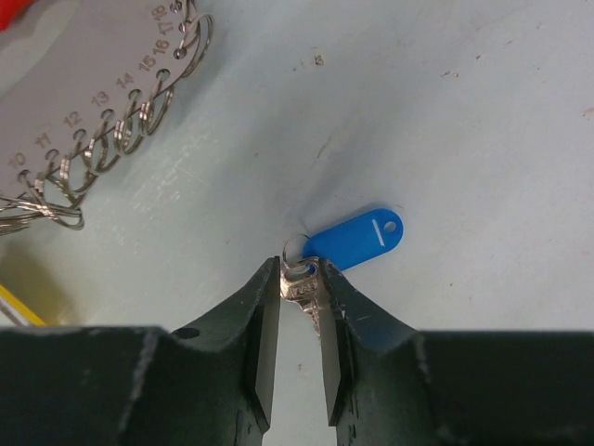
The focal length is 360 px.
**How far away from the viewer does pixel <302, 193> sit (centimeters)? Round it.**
The distance between the lens and pixel <302, 193> is 16 centimeters.

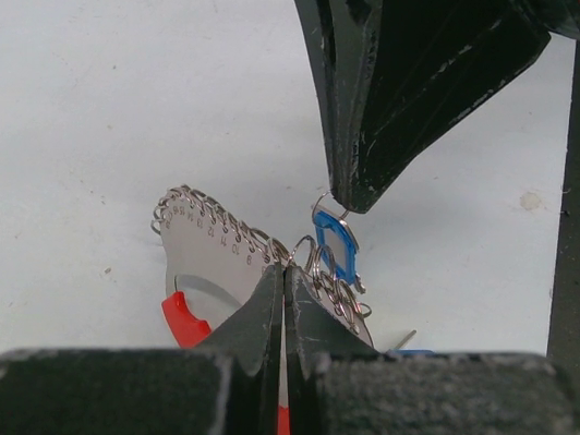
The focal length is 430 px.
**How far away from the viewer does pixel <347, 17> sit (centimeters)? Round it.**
The distance between the lens and pixel <347, 17> is 11 centimeters.

